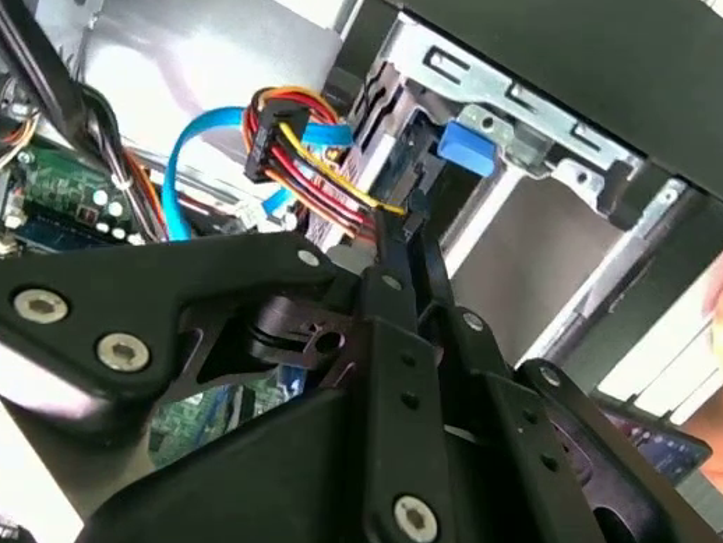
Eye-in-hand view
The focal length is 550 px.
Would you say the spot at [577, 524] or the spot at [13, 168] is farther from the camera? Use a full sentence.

Comparing the spot at [577, 524] with the spot at [13, 168], the object at greater depth is the spot at [13, 168].

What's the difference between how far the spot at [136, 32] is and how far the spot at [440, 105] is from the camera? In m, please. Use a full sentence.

The depth of the spot at [136, 32] exceeds that of the spot at [440, 105] by 0.123 meters.

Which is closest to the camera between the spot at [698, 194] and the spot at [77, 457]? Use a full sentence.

Between the spot at [698, 194] and the spot at [77, 457], the one more in the foreground is the spot at [77, 457].

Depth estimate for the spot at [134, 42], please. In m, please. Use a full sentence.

In camera coordinates, the spot at [134, 42] has a depth of 0.289 meters.

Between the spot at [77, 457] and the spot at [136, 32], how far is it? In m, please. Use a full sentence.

A string stretched from the spot at [136, 32] to the spot at [77, 457] would measure 0.278 meters.

